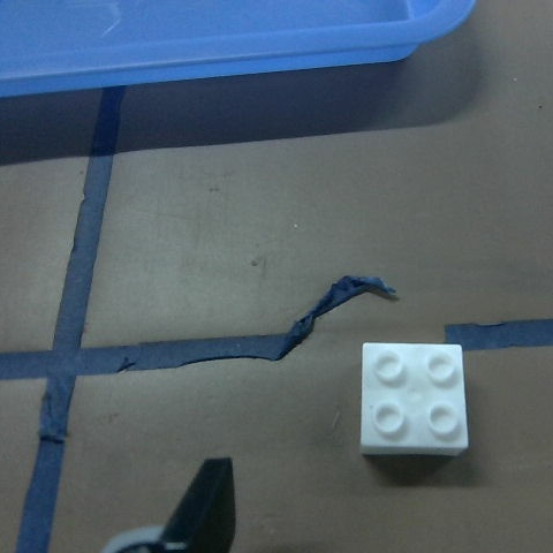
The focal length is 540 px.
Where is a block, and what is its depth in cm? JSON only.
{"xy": [414, 402], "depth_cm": 16.2}
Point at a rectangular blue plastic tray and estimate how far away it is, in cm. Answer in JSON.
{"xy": [294, 35], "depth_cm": 21.2}
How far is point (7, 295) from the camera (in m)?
0.200
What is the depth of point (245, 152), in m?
0.229
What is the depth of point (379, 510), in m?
0.168
